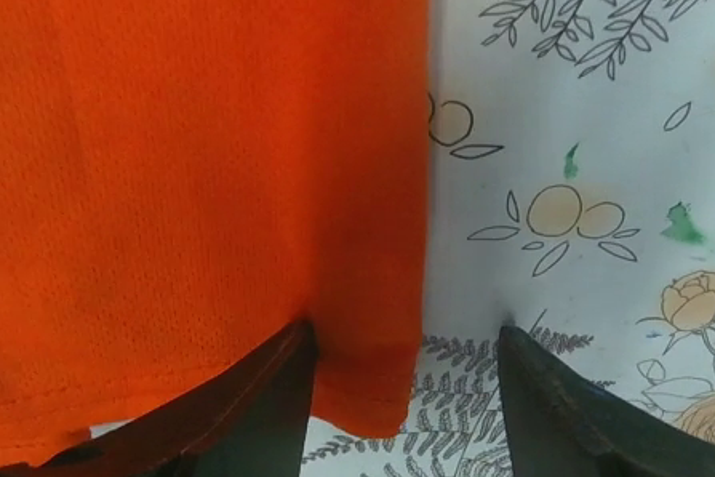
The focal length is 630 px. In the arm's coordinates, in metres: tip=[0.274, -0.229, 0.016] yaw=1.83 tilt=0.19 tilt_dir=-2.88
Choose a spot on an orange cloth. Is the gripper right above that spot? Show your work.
Orange cloth: pixel (168, 68)
Spot straight below the gripper: (403, 337)
Offset right in the picture ≈ -0.038 m
Offset up in the picture ≈ 0.067 m
Picture right, in the arm's axes = (cos(yaw), sin(yaw)) = (cos(1.83), sin(1.83)) = (-0.256, 0.967)
Picture up, in the arm's axes = (-sin(yaw), cos(yaw)) = (-0.967, -0.256)
Move = offset right × picture right + offset up × picture up = -0.038 × (-0.256, 0.967) + 0.067 × (-0.967, -0.256) = (-0.055, -0.054) m
New position = tip + move = (0.274, -0.229) + (-0.055, -0.054) = (0.219, -0.283) m
Distance to move = √((-0.055)² + (-0.054)²) = 0.077 m
Lined up (within 0.02 m)? 0.077 ≥ 0.02, so no
